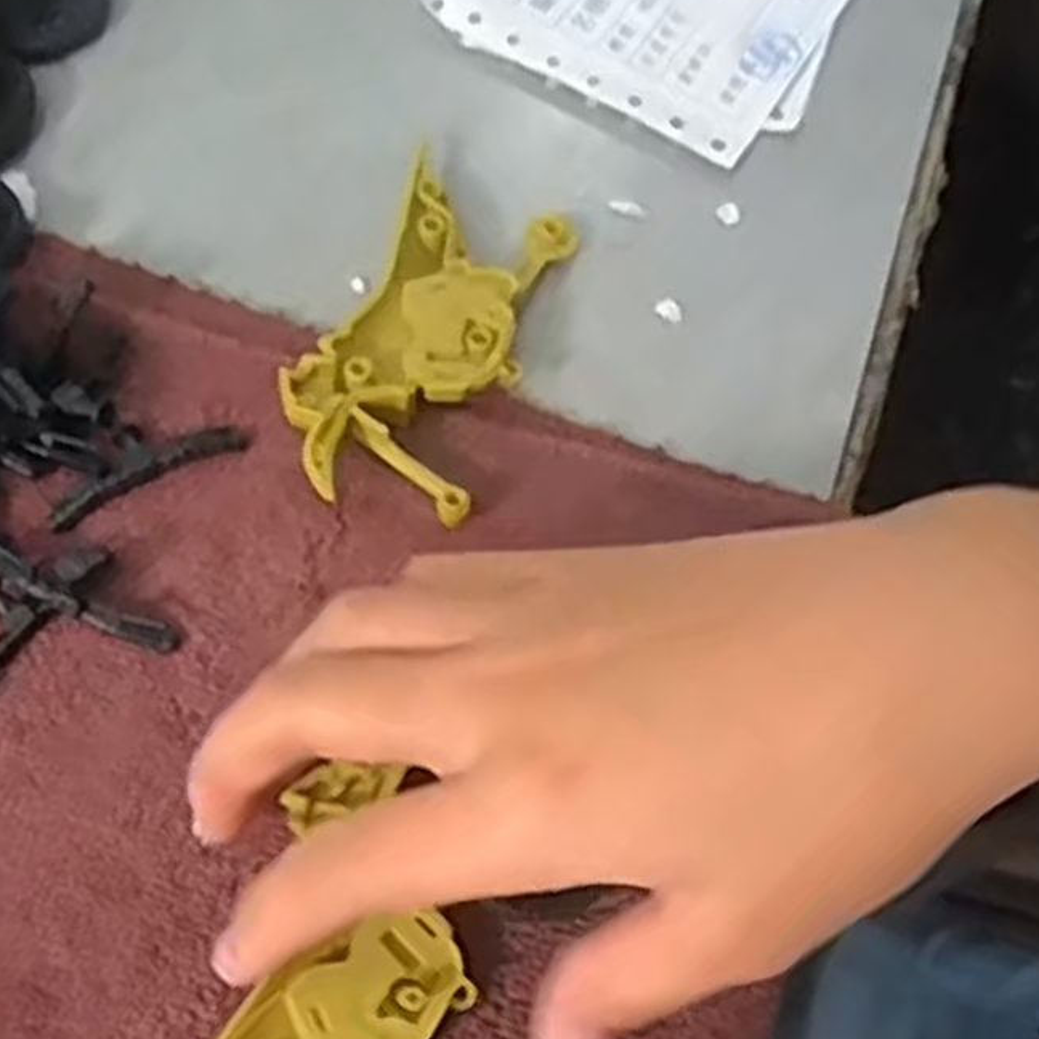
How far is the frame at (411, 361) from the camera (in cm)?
29.6
